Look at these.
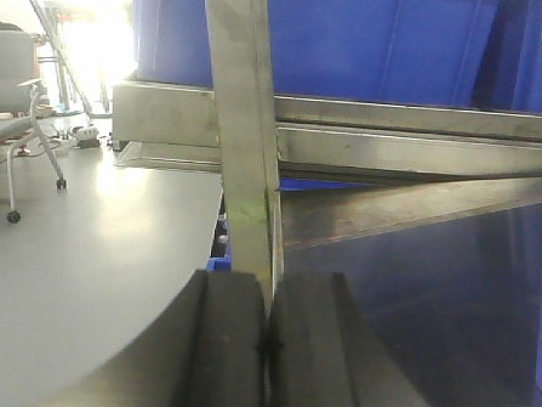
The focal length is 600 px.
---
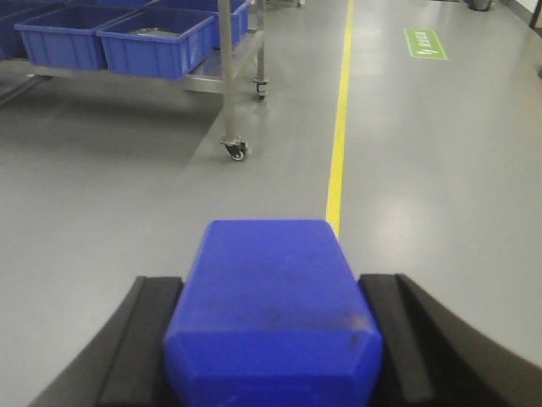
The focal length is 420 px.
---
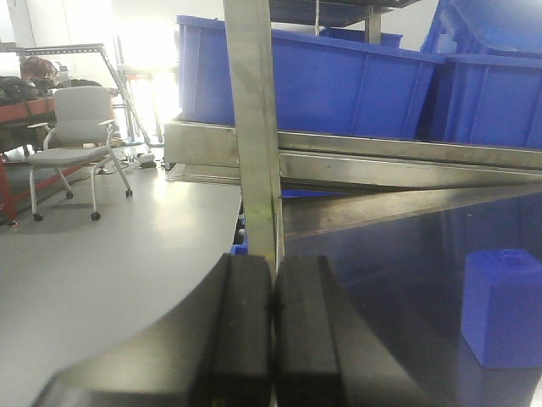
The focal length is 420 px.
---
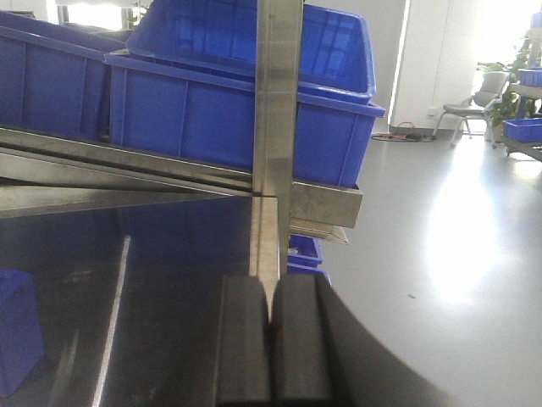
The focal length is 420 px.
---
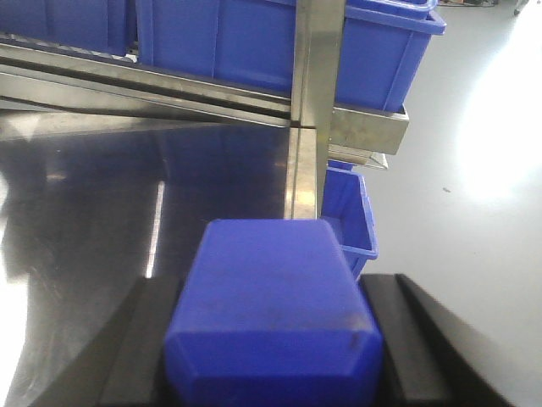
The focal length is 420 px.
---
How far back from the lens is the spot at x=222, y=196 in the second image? roughly 172.4 centimetres
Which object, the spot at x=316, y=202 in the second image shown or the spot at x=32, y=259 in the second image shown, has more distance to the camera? the spot at x=316, y=202 in the second image shown
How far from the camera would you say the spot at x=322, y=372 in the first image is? roughly 8.5 centimetres
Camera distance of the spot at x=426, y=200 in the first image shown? roughly 62.9 centimetres
